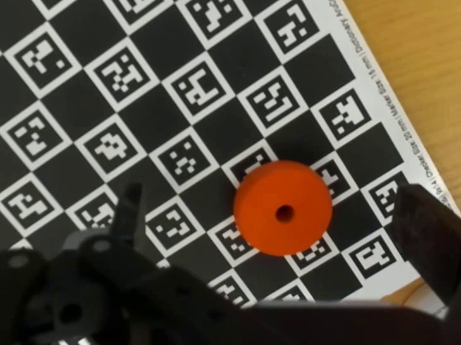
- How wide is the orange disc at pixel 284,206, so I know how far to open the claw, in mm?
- 36mm or so.
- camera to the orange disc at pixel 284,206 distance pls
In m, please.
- I'd estimate 0.180m.
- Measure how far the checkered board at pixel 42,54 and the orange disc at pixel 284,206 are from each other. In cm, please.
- Somewhere around 10.6cm.
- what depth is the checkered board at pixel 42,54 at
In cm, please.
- It's roughly 16.4cm from the lens.
